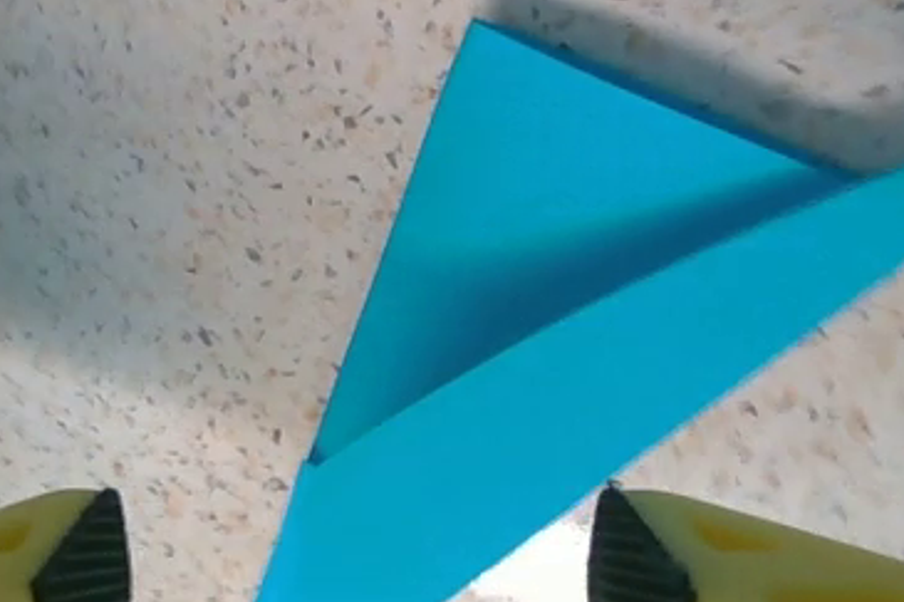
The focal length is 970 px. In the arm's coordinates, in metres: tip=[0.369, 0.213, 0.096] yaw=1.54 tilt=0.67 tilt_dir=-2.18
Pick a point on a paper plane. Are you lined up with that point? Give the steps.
Paper plane: at (590, 318)
Spot straight below the gripper: (641, 333)
Error right in the picture ≈ -0.008 m
Error up in the picture ≈ 0.002 m
Picture right, in the arm's axes = (cos(yaw), sin(yaw)) = (cos(1.54), sin(1.54)) = (0.031, 1.000)
Picture up, in the arm's axes = (-sin(yaw), cos(yaw)) = (-1.000, 0.031)
Move = error right × picture right + error up × picture up = -0.008 × (0.031, 1.000) + 0.002 × (-1.000, 0.031) = (-0.002, -0.008) m
Goal = tip + move = (0.369, 0.213) + (-0.002, -0.008) = (0.367, 0.205) m
Length of the move = √((-0.002)² + (-0.008)²) = 0.008 m
Lined up (within 0.02 m)? 0.008 < 0.02, so yes
